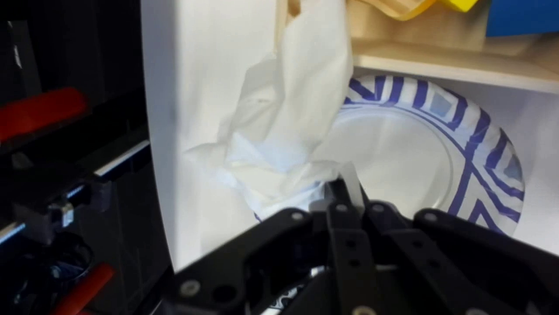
Operator: Say how far the surface at (157, 23) is from the surface at (359, 201). [m] A rough figure will do.
Robot: About 0.16 m
Operator: The wooden tray at (445, 63) is how far from the camera (m)? A rough figure will do.
Robot: About 0.15 m
Operator: Tell me how far it is between the surface at (25, 25) and the wooden tray at (445, 63). [m] A rough figure will do.
Robot: About 1.17 m
Operator: Less than 0.11 m between the lens and the surface at (157, 137)? True or false?
Robot: False
Operator: camera to the surface at (230, 56) distance pls
[m] A rough figure will do.
Robot: About 0.20 m
Operator: Work out how far the surface at (25, 25) is from the camera's viewpoint. [m] A rough figure will do.
Robot: About 0.92 m
Operator: Which is farther out, the surface at (359, 201) or the surface at (73, 107)?
Robot: The surface at (73, 107)
Operator: Is the surface at (333, 206) nearer than 0.08 m to the camera or not? True or false?
Robot: False
